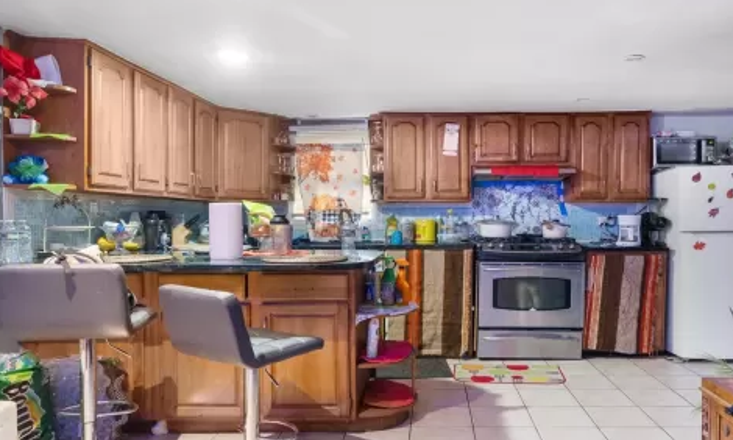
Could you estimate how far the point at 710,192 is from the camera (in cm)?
401

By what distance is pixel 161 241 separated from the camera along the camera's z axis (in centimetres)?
437

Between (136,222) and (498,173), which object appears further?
(498,173)

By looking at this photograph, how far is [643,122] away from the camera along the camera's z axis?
15.0 ft

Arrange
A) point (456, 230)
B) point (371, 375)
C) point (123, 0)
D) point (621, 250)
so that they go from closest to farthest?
point (123, 0) → point (371, 375) → point (621, 250) → point (456, 230)

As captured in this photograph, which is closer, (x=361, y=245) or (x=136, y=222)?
(x=136, y=222)

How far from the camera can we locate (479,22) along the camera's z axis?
8.92 ft

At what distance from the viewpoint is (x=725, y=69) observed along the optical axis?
334cm

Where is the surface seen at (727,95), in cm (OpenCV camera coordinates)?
(285, -98, 402)

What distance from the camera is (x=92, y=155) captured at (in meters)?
3.29

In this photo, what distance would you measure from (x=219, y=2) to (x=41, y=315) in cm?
153

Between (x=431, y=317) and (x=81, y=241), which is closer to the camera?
(x=81, y=241)

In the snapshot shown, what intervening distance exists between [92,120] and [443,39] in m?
2.02

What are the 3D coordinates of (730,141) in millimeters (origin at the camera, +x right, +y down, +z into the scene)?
(3272, -710, 4568)

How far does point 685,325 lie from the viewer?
4092 millimetres

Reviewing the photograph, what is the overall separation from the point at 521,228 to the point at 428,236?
892 mm

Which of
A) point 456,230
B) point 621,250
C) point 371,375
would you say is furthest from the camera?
point 456,230

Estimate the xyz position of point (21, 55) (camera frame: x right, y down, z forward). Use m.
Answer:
(-1.85, -0.89, 3.25)

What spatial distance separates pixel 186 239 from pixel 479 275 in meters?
2.35

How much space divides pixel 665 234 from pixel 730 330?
2.98 ft

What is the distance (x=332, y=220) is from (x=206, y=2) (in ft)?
9.02

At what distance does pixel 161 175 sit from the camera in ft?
13.1

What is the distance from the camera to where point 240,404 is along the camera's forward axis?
9.52ft
